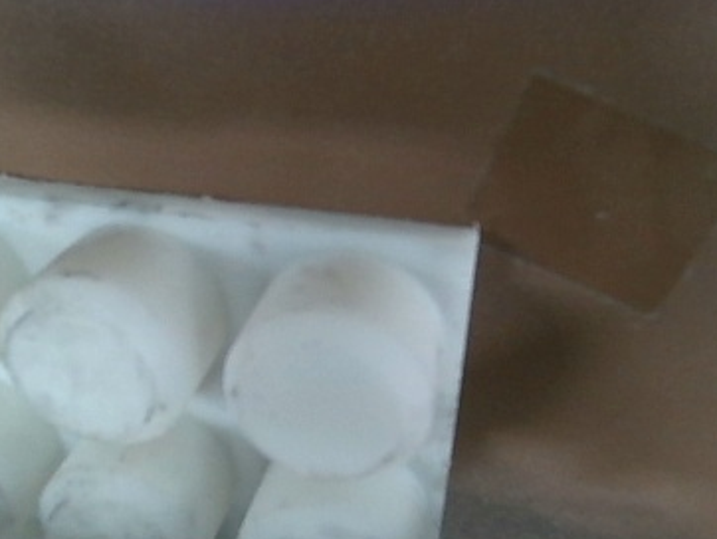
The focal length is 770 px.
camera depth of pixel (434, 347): 10.0cm
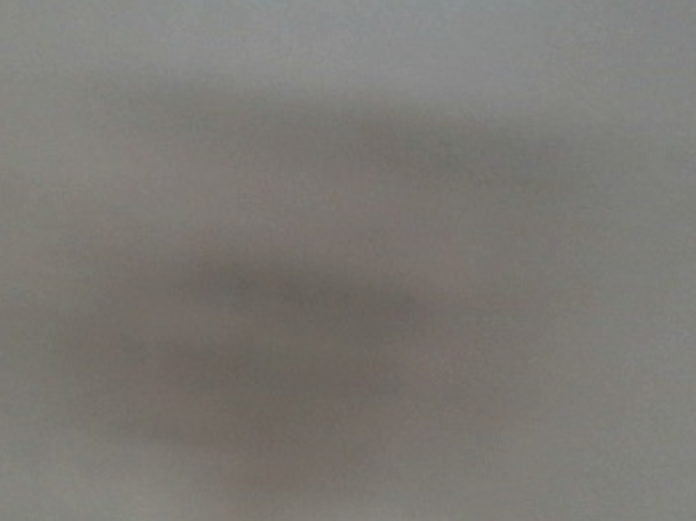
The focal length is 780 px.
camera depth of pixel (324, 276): 54.5cm
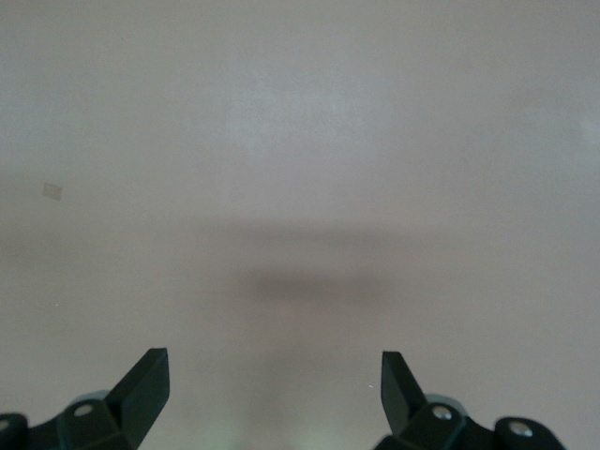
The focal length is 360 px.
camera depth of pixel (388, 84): 55.1cm
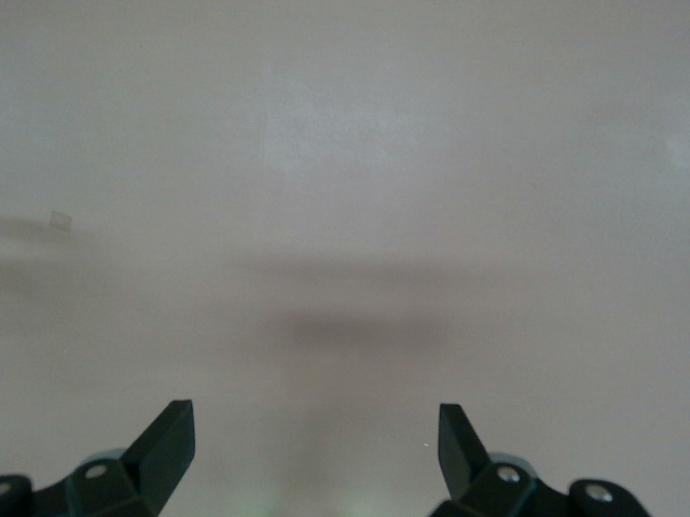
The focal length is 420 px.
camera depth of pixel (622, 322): 60.7cm
